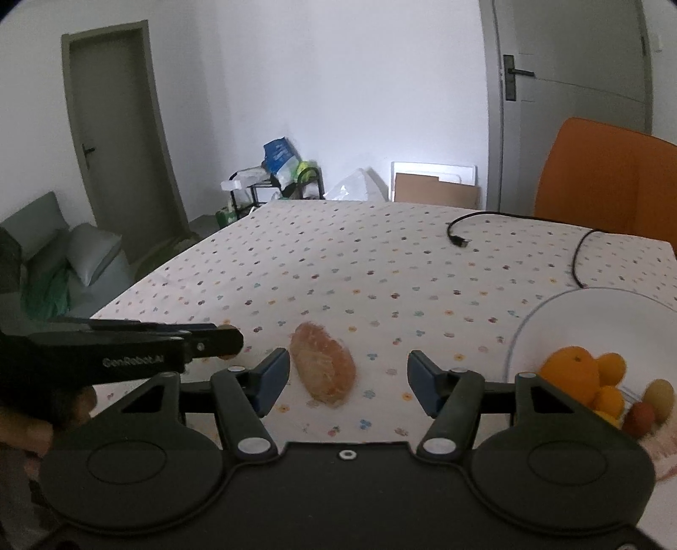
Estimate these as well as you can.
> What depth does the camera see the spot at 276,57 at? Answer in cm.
It's roughly 150.9 cm from the lens.
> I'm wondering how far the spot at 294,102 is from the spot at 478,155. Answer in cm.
Around 108.1 cm.
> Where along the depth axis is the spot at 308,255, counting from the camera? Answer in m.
About 0.360 m.
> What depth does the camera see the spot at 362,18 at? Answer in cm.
Maybe 120.4 cm.
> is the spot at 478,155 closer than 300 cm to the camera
yes
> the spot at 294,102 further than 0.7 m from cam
yes
